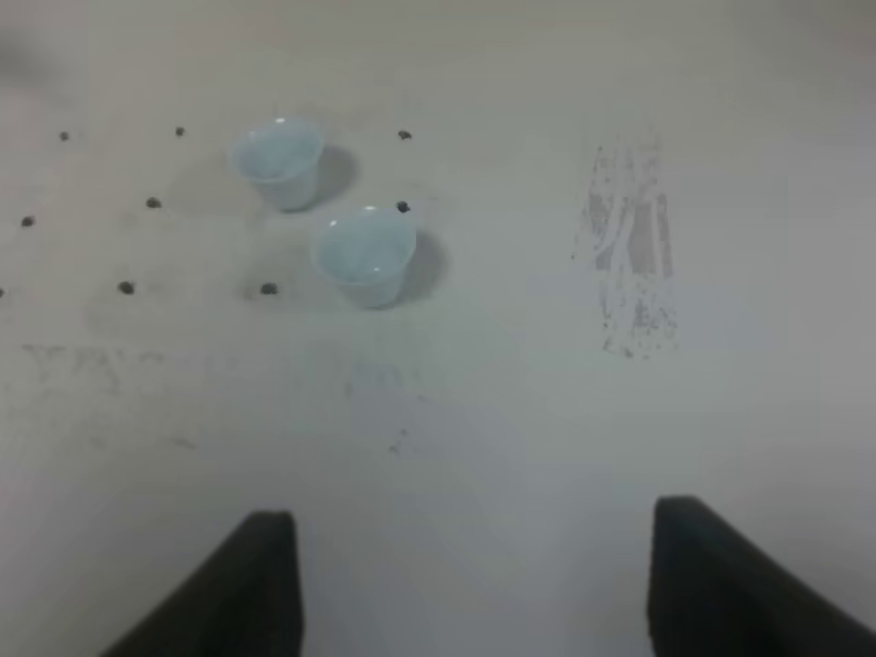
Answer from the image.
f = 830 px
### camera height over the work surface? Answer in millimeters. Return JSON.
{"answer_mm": 368}

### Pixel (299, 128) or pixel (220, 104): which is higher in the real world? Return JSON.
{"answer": "pixel (299, 128)"}

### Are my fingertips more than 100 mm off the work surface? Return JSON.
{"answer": true}

